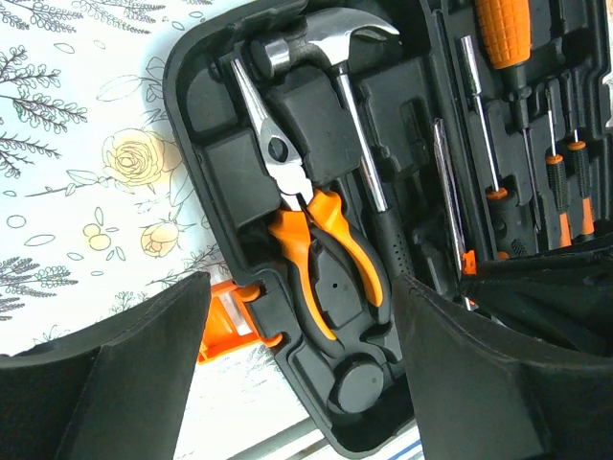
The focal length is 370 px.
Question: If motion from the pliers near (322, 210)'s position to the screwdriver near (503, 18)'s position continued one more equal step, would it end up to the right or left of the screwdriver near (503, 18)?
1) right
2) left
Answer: 1

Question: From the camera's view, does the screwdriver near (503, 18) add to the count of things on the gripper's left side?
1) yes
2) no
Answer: 2

